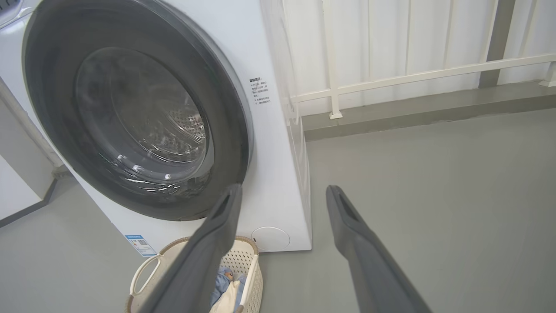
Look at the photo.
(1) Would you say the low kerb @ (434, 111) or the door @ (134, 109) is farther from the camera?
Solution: The low kerb
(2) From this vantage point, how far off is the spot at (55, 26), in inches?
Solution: About 13.0 in
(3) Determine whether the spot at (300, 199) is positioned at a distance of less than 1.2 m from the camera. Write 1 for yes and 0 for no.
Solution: 1
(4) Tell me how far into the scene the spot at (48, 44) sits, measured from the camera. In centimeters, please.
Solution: About 35.1 cm
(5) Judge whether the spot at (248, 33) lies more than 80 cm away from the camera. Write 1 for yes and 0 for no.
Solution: 0
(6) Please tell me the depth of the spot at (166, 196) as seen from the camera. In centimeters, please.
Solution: About 52.4 cm
